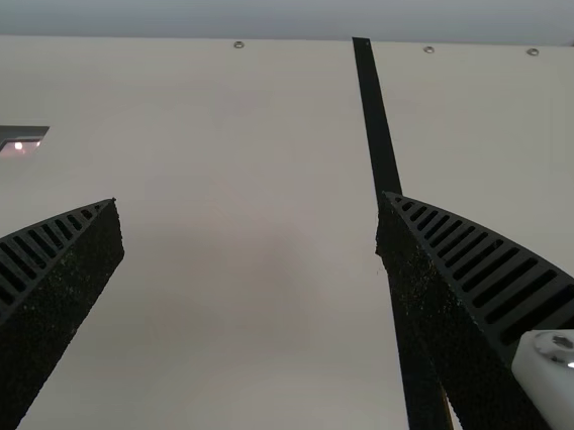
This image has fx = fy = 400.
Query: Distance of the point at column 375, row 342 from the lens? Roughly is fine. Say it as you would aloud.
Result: Twenty-nine centimetres.
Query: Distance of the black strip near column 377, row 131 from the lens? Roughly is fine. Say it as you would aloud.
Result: Forty-three centimetres.
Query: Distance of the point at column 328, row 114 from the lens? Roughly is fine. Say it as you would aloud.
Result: Forty-four centimetres.
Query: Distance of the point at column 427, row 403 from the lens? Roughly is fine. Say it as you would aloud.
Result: Twenty-six centimetres.
